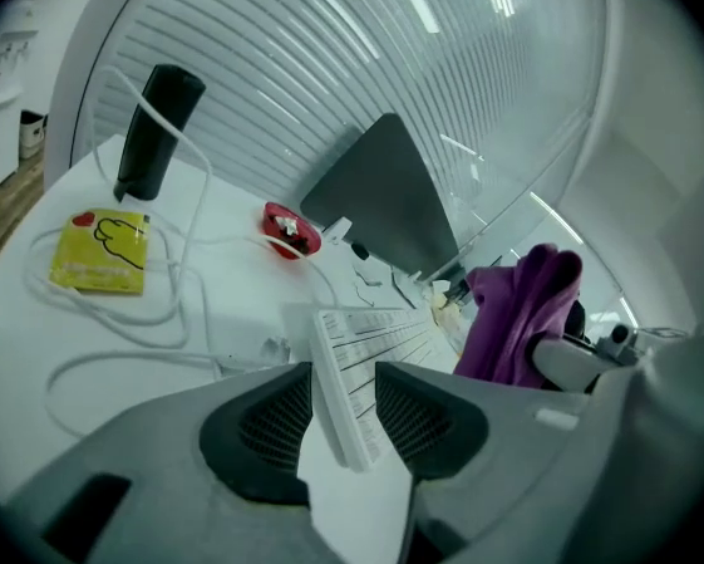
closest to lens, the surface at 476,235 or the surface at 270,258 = surface at 270,258
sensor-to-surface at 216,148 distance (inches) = 8.2
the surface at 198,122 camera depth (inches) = 6.6
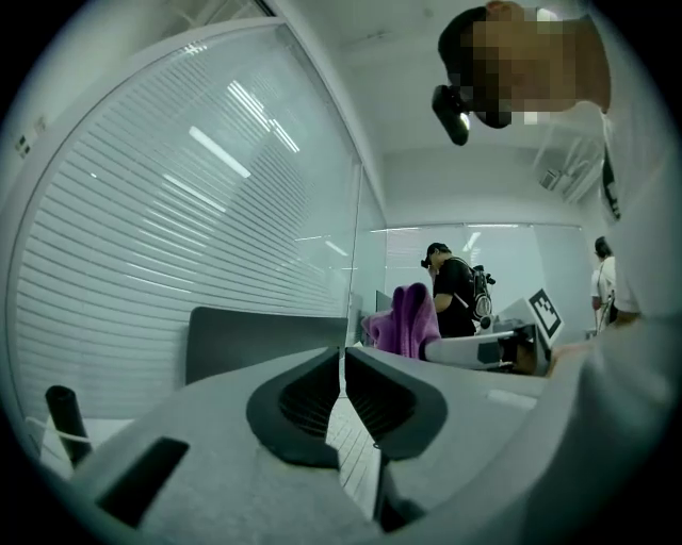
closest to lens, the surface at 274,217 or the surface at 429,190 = surface at 274,217
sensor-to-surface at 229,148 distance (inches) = 13.2
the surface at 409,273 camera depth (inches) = 88.3
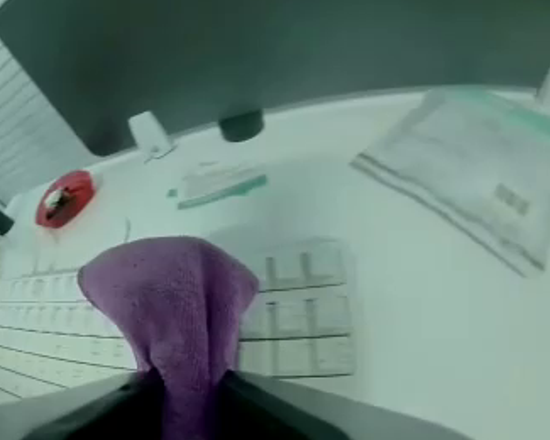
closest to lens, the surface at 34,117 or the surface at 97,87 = surface at 97,87
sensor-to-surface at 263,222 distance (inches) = 8.5
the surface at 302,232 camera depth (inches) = 8.0
